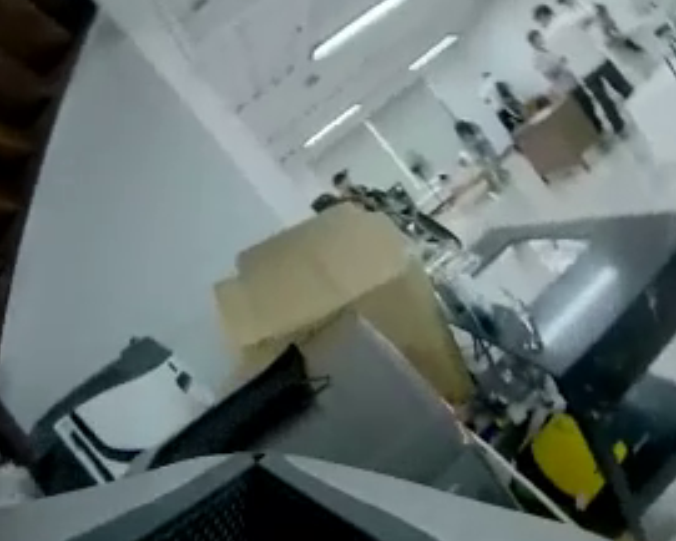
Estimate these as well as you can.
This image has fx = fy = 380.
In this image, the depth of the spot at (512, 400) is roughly 1.21 meters.
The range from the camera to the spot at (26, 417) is 1.45 meters.
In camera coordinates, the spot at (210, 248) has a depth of 1.58 meters.
